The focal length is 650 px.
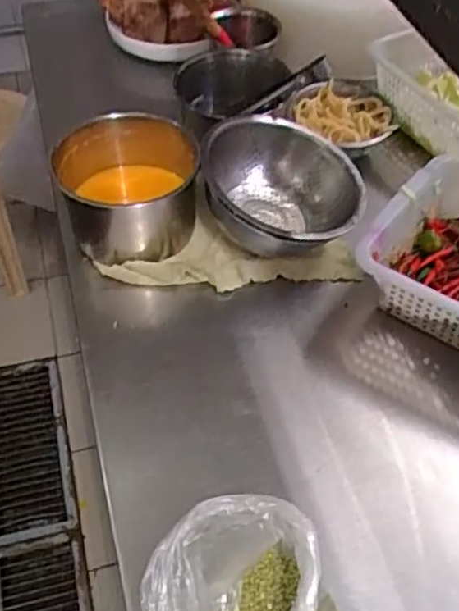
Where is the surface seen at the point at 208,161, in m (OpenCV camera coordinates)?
(-0.026, -0.176, 0.816)

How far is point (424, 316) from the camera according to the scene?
72.2 cm

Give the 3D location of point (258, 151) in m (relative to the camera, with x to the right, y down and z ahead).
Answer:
(0.036, -0.192, 0.833)

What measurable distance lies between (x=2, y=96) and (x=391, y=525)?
57.94 inches

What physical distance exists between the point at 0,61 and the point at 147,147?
6.775 ft

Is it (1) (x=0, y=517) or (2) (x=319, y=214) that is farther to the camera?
(1) (x=0, y=517)

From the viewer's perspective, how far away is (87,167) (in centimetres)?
86.1

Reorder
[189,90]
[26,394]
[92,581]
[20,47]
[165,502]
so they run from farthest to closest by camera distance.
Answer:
[20,47] → [26,394] → [92,581] → [189,90] → [165,502]

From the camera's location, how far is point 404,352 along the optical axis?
29.22 inches

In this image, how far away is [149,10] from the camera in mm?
1059

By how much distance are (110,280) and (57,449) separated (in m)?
0.94

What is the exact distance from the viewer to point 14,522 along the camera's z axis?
57.04 inches

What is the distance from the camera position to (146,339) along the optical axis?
757 millimetres

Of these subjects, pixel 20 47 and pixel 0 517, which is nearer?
pixel 0 517

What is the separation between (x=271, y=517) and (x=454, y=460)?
241 millimetres

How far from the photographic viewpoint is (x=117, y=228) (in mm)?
757

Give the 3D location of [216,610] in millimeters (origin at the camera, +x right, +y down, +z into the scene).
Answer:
(-10, 239, 490)

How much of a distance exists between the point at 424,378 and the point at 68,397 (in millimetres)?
1182

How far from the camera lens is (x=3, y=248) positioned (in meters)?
1.74

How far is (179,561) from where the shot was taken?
0.45 m

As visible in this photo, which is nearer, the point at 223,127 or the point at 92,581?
the point at 223,127

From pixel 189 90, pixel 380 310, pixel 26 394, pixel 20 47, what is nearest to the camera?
pixel 380 310

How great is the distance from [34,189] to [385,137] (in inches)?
33.70
